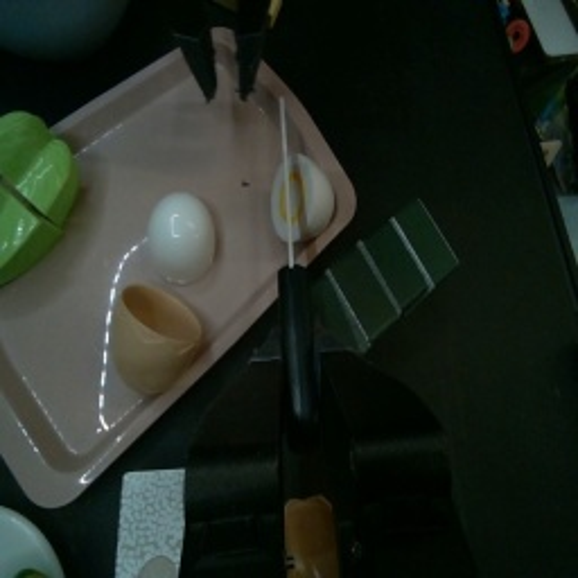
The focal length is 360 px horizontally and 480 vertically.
1. Compare the depth of point (486, 114) and point (468, 294); which is closer to the camera?
Point (468, 294)
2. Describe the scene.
A pale pink tray sits on a dark surface, holding egg-shaped pieces in white and tan, with a green item at its left edge. A black-handled knife points up the middle of the view, its blade over a white piece with a yellow centre. Dark gripper parts show at the bottom, and another pair of dark jaws is at the top.
3. Estimate the camera's range to the pink tray @ (91, 396).
19.4 cm
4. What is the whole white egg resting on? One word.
Tray
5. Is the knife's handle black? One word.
Yes
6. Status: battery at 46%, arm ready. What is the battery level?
The battery is at 46%.
